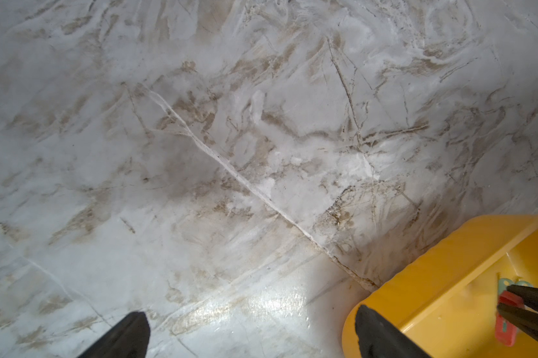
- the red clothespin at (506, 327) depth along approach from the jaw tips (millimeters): 64
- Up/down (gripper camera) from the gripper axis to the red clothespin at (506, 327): down
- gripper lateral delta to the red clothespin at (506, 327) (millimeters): right: 230
